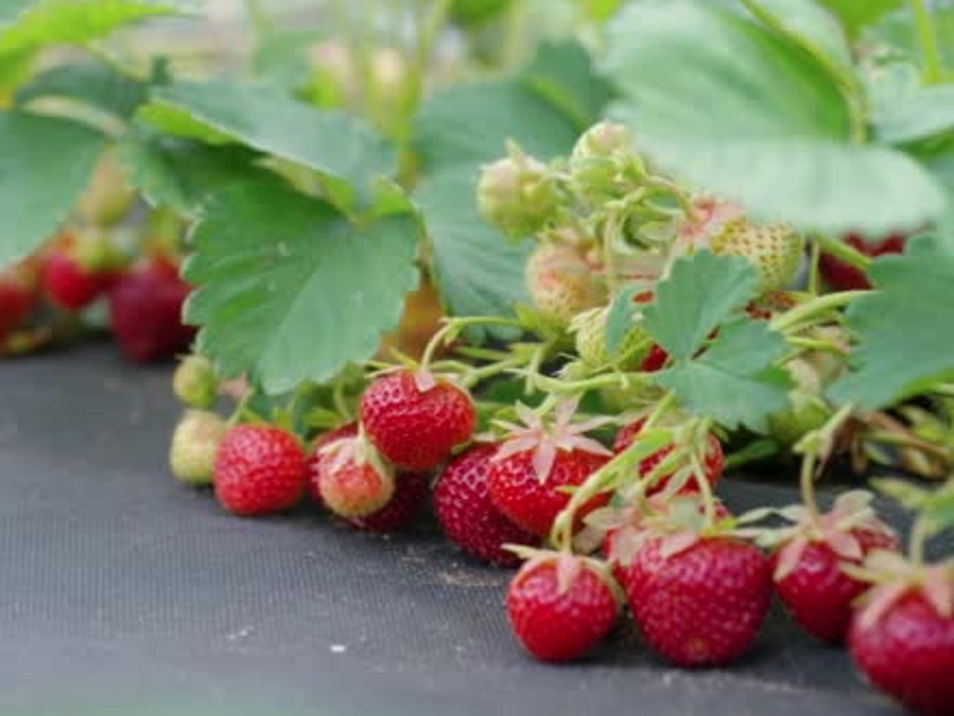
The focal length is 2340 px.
Operator: The green leaf at x=755, y=120 from the strawberry calyx at x=564, y=567, distance?
Robot: About 0.104 metres.
Operator: The ripe red strawberry at x=699, y=597 from the green unripe strawberry at x=564, y=283, distance?
Robot: About 0.099 metres.
Operator: The unripe white strawberry at x=762, y=250 from the surface at x=421, y=530, distance?
Robot: About 0.115 metres.
Operator: The surface at x=946, y=278 from the surface at x=883, y=289, distance?
Robot: About 0.013 metres.
Operator: Along the viewing direction, how far away is the ripe red strawberry at x=699, y=597?
Robot: About 0.487 metres.
